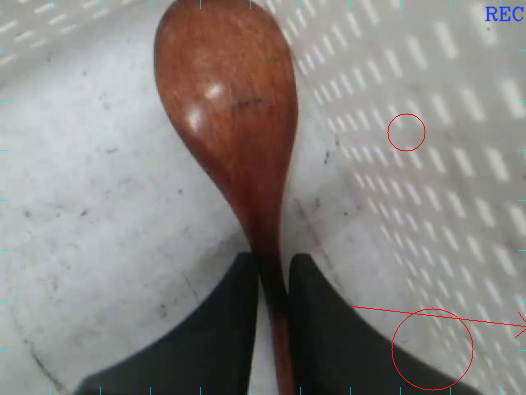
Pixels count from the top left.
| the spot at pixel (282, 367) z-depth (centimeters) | 11.7 |
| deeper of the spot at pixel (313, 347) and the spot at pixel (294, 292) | spot at pixel (294, 292) |
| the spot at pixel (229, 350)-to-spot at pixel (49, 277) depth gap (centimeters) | 4.5 |
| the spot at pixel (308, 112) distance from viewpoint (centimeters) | 11.6 |
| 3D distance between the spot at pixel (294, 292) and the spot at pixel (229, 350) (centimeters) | 3.4 |
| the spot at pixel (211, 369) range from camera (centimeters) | 6.0 |
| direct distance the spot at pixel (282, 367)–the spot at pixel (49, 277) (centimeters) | 7.1 |
